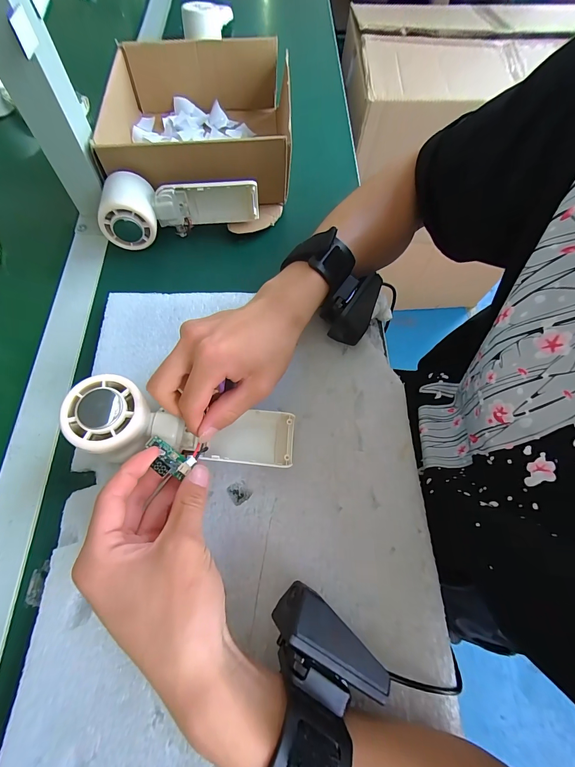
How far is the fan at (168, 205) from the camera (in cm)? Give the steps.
Opposite edges: (98, 205), (258, 217)
Actual size ≈ 17.2 cm
Apparent size = √((258 − 98)² + (217 − 205)²) = 160 px
Focal length ≈ 320 px
Distance from the camera = focal length × actual size / apparent size = 320 × 17.2 / 160 = 34.4 cm
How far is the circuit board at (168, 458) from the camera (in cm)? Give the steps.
Opposite edges: (146, 446), (189, 472)
Actual size ≈ 3.4 cm
Apparent size = √((189 − 146)² + (472 − 446)²) = 50 px
Distance from the camera = focal length × actual size / apparent size = 320 × 3.4 / 50 = 21.8 cm
